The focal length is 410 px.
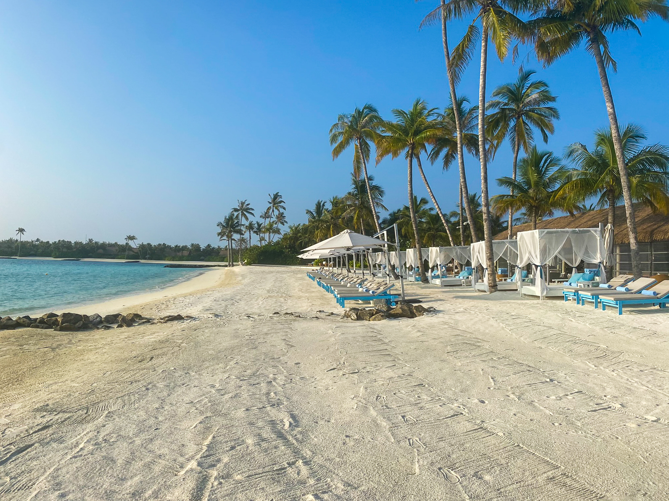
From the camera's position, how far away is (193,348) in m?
6.23

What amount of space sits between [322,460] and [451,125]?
20499mm

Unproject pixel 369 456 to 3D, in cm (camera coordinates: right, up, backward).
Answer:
(24, -143, -281)

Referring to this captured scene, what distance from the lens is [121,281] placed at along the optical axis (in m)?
33.8

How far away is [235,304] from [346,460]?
10.0m

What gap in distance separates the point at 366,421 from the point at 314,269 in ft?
118

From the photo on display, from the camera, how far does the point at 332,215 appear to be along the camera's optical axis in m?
43.3

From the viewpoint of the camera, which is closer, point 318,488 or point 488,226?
point 318,488

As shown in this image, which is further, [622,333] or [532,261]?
[532,261]

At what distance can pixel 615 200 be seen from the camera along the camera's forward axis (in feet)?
53.4

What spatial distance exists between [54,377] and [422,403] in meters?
4.39

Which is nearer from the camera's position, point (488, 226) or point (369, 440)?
point (369, 440)

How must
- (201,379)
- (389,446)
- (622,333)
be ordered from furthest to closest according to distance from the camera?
(622,333) > (201,379) > (389,446)

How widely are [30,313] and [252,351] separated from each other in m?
12.5

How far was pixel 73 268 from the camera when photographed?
62000mm

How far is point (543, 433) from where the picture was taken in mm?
3131

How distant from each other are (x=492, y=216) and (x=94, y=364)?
104 ft

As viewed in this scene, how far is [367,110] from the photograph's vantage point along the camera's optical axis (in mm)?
23484

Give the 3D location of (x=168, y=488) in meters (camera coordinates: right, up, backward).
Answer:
(-1.00, -1.43, -2.45)

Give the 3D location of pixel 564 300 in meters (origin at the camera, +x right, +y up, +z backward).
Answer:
(6.06, -1.32, -10.73)

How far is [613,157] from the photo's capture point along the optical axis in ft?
52.6

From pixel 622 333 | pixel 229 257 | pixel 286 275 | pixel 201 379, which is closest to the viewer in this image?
pixel 201 379

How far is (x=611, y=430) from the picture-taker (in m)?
3.15
